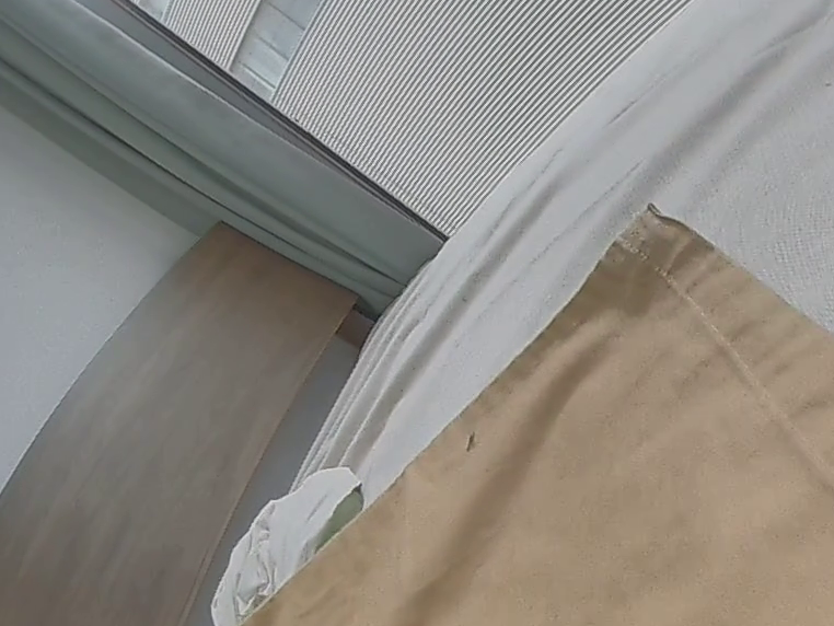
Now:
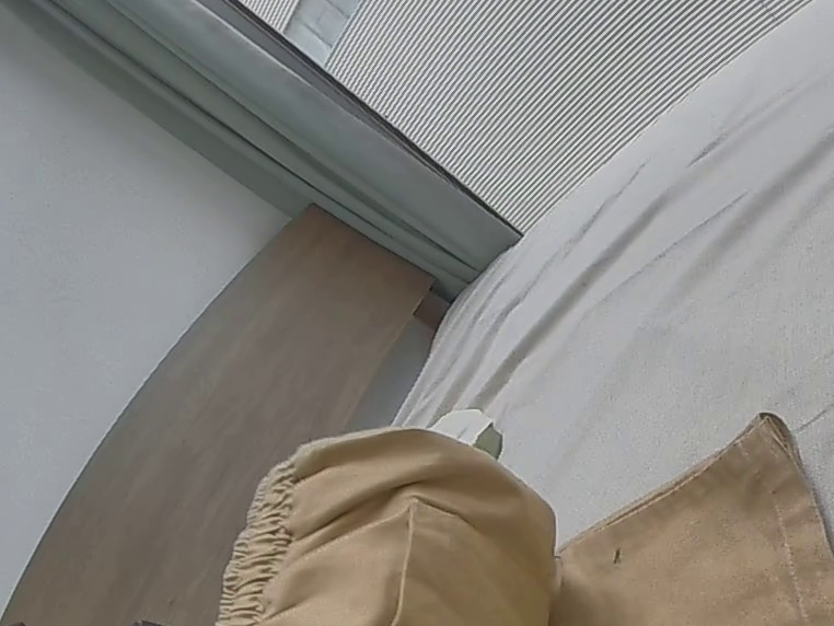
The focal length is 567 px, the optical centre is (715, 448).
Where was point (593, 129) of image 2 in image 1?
[520, 118]
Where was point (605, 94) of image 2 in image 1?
[530, 77]
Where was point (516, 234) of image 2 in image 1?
[443, 241]
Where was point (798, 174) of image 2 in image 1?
[715, 119]
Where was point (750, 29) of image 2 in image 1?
out of view
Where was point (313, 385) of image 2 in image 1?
[219, 425]
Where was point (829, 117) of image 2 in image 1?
[763, 44]
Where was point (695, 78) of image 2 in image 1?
[630, 52]
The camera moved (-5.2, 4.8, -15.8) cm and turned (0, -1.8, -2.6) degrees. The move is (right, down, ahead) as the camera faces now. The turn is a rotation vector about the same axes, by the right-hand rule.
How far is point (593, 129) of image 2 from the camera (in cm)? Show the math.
Match in image 1: (520, 118)
Lens distortion: too large to triangulate
Depth ≈ 117.6 cm
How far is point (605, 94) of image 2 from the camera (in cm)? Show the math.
Match in image 1: (530, 77)
Lens distortion: too large to triangulate
Depth ≈ 111.7 cm
